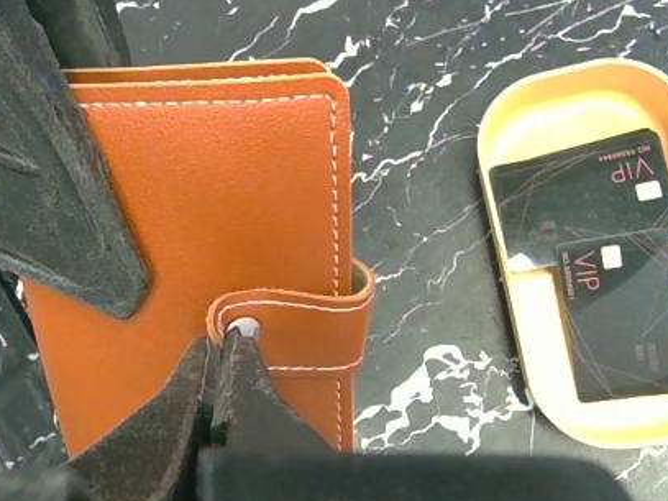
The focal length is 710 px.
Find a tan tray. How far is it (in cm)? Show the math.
Position in the image: (578, 104)
Edge pixels: (567, 67), (661, 442)
Apparent size = √((661 − 567)² + (442 − 67)²) = 387 px
Actual size ≈ 19.4 cm
Depth = focal length × actual size ÷ apparent size = 710 × 19.4 ÷ 387 = 35.6 cm
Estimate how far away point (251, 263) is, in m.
0.147
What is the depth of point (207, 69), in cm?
13.2
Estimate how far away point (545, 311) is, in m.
0.381
